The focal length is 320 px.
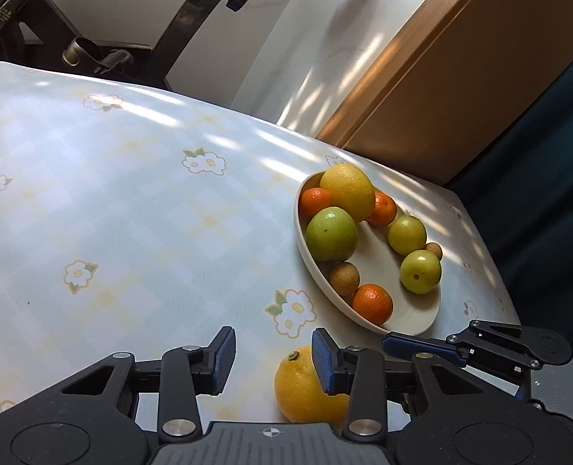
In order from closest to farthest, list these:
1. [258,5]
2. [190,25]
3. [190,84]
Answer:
[190,25]
[258,5]
[190,84]

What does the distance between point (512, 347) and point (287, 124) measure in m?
0.630

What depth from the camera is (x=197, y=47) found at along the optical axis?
829mm

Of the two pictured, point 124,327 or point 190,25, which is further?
point 190,25

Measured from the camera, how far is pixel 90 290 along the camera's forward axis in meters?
0.172

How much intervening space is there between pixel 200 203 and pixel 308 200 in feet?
0.316

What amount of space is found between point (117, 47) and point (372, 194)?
61.6cm

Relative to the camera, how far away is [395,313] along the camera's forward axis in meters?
0.300

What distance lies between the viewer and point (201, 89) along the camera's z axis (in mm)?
962

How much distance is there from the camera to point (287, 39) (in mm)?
739

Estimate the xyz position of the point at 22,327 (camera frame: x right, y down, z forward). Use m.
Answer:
(-0.158, 0.053, 0.134)

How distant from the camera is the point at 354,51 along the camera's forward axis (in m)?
0.504

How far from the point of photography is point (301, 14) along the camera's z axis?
691mm

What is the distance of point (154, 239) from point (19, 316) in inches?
4.50

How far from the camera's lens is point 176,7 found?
0.693 m

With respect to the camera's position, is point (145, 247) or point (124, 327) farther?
point (145, 247)

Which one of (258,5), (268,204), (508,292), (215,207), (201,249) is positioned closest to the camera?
(201,249)

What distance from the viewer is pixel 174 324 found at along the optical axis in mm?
191

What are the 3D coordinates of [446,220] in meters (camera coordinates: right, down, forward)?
(0.290, -0.026, 0.522)

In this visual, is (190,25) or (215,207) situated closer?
(215,207)

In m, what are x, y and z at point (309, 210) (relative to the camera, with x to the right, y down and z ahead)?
(0.021, -0.020, 0.288)

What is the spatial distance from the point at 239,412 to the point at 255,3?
982 mm

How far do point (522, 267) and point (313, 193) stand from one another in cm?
56.9
